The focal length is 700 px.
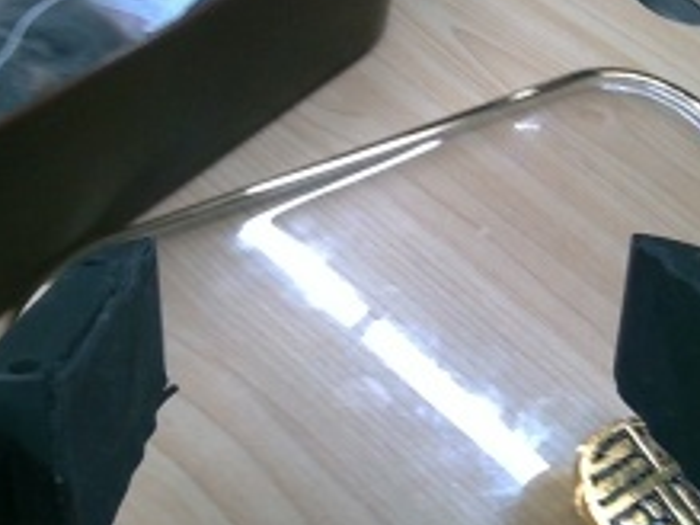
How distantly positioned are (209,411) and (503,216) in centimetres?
11.0

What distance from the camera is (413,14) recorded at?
0.269 metres

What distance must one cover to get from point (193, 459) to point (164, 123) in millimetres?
88

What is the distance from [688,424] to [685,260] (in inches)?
0.81

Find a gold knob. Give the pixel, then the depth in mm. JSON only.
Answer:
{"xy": [650, 497], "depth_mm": 164}

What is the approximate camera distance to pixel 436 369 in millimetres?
195

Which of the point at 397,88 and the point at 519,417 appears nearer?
the point at 519,417

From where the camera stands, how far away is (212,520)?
0.553ft

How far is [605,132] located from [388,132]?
80mm

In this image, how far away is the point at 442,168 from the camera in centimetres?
23.2

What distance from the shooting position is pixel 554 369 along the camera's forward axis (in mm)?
200

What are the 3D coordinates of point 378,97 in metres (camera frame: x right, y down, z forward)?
(0.010, -0.059, 0.245)

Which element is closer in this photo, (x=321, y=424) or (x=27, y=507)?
(x=27, y=507)

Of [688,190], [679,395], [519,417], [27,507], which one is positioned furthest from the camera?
[688,190]

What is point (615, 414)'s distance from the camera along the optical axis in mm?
195

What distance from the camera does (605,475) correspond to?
0.168 m

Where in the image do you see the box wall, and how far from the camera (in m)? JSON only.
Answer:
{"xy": [52, 184], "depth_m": 0.168}

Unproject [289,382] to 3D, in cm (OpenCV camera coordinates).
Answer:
(-1.6, 3.2, 18.8)

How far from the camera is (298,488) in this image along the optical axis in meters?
0.175
